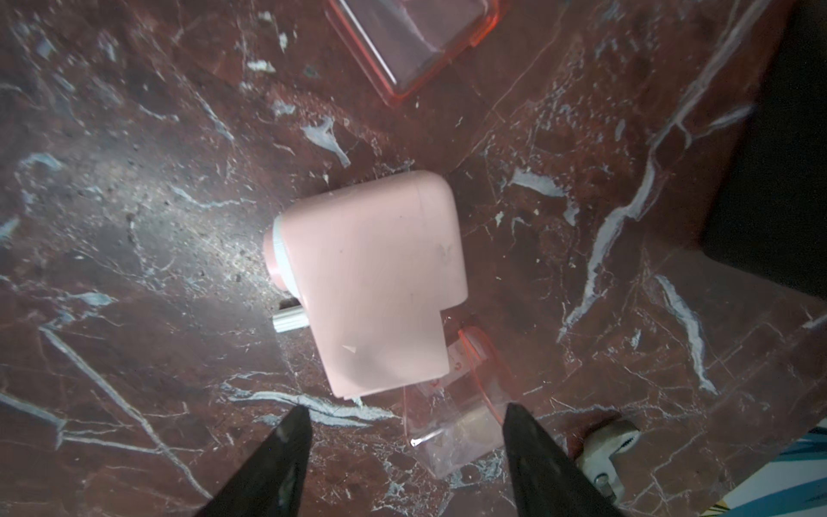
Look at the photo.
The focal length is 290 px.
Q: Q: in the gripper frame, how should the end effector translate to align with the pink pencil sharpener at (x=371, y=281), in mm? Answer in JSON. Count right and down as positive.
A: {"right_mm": -14, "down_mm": -32}
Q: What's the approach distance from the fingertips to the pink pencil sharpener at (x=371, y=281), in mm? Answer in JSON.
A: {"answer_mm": 28}
